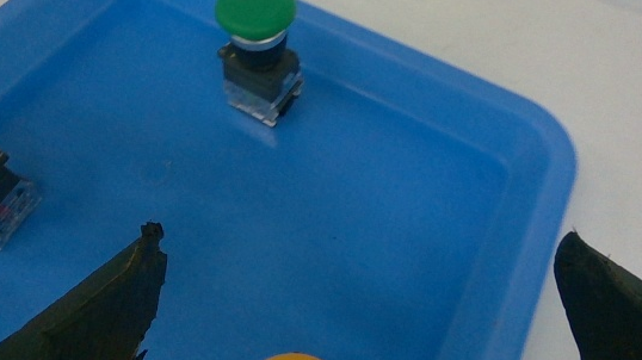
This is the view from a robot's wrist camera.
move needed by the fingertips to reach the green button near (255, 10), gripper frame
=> The hand-frame displacement from the fingertips to the green button near (255, 10) is 4.0 cm to the left, 1.5 cm up and 14.1 cm forward.
